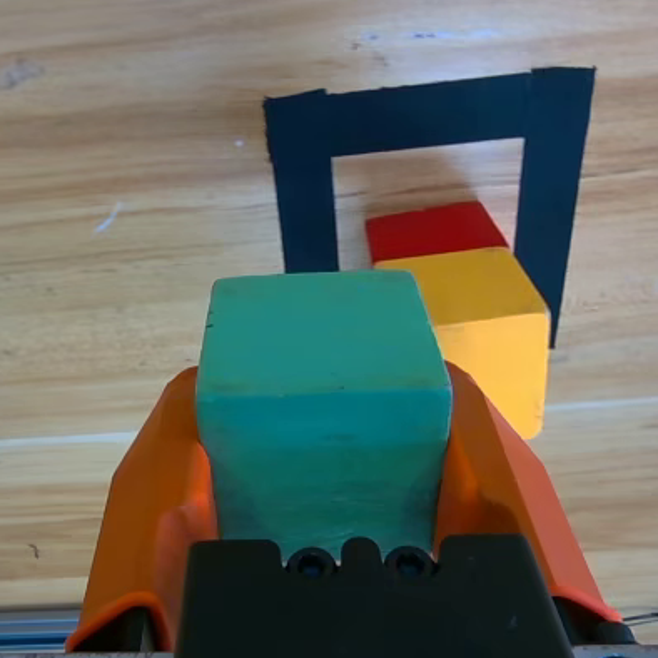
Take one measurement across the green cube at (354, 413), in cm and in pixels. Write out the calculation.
Actual span: about 4.1 cm
Edge pixels: (197, 419), (451, 410)
Apparent span = sqrt((451 - 197)^2 + (419 - 410)^2) = 254 px
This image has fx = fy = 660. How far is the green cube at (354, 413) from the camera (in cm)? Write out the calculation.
Depth = focal length * actual span / apparent span = 660 * 4.1 / 254 = 10.7 cm
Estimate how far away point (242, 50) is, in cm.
20.0
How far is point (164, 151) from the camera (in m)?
0.217
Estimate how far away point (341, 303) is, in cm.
12.4
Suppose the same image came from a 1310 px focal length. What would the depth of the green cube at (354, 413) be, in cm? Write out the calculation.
Depth = focal length * actual span / apparent span = 1310 * 4.1 / 254 = 21.1 cm
